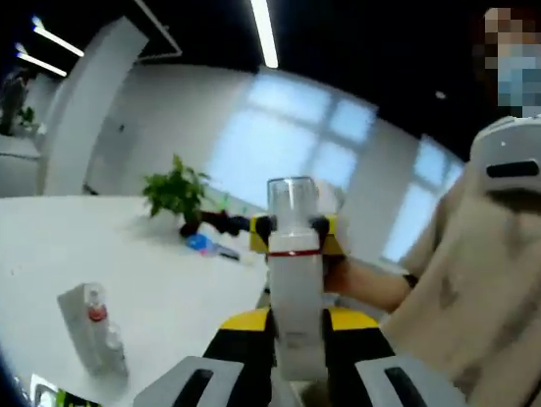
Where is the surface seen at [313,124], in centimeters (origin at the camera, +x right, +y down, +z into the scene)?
(49.0, -93.9, 230.0)

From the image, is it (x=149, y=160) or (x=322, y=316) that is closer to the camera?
(x=322, y=316)

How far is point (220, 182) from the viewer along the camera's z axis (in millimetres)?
2341

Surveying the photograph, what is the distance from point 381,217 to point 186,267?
85.72 inches

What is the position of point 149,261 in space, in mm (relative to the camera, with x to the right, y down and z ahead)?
(-454, 204, 657)

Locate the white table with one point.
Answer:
(25, 253)

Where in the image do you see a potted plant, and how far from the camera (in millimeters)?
(174, 190), 950 millimeters

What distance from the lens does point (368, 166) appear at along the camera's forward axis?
2224mm

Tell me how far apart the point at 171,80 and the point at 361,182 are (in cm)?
297.7

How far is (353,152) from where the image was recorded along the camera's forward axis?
2.259 meters

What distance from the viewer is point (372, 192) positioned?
221.0 cm

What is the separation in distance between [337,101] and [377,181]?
1.104m

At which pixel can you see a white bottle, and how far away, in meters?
(296,284), 0.099 meters

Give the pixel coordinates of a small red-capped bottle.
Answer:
(91,324)

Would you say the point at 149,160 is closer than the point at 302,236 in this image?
No

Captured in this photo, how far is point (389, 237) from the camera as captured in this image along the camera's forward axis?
85.21 inches

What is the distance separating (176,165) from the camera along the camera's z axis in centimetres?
100.5

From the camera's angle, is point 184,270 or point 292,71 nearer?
point 184,270

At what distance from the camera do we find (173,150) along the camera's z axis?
2.370 metres

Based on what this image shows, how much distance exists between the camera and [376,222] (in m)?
2.191

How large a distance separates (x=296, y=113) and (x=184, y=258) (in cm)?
208.9
